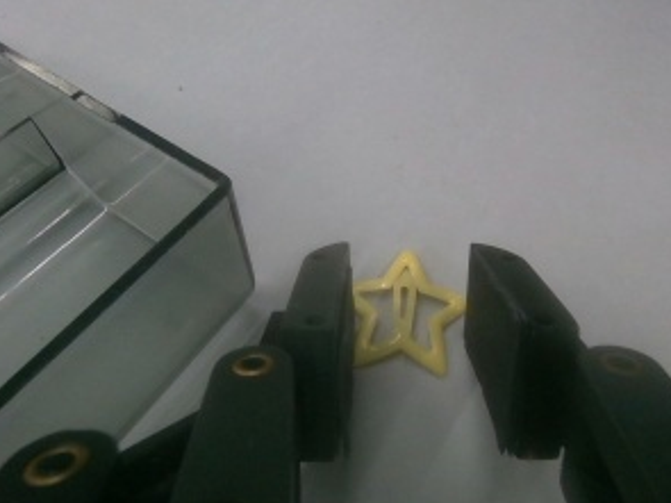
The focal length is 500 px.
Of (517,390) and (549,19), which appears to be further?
(549,19)

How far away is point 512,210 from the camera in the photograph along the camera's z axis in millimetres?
129

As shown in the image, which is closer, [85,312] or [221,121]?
[85,312]

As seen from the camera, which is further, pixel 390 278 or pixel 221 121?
pixel 221 121

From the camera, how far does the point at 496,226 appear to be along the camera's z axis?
0.415 feet

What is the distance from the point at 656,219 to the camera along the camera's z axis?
0.419 feet

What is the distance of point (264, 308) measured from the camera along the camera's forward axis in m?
0.115

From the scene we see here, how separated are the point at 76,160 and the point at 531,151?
0.118 meters

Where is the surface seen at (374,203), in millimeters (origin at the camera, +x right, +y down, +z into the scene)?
(10, -13, 130)

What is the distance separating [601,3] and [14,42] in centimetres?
20.5

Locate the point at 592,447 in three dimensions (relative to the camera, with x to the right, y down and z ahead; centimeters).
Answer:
(3.2, 2.4, 5.9)

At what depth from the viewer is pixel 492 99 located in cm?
15.2

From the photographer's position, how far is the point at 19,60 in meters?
0.090

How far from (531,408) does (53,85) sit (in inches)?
3.71

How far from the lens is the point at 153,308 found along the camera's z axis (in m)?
0.076

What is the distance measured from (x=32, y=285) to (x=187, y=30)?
9.9cm

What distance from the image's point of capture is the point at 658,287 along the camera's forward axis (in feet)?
0.384

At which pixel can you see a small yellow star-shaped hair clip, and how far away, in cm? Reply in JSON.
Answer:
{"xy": [403, 324], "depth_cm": 11.1}

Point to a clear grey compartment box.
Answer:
[162, 312]
